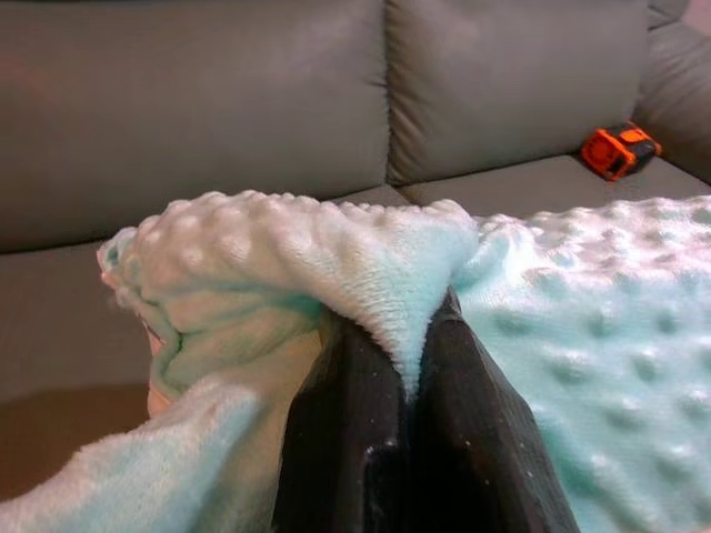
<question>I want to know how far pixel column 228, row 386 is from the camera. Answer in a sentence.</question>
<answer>Pixel column 228, row 386 sits about 93 mm away.</answer>
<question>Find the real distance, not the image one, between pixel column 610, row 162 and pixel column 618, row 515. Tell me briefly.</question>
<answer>About 917 mm apart.</answer>
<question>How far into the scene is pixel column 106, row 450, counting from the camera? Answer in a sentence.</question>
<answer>It's roughly 68 mm from the lens.</answer>
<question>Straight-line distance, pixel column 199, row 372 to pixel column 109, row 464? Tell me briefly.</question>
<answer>55 mm or so.</answer>
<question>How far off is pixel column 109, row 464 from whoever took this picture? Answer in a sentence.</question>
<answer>I'd say 66 mm.</answer>
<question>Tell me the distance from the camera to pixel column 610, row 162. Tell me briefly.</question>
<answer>Close to 855 mm.</answer>
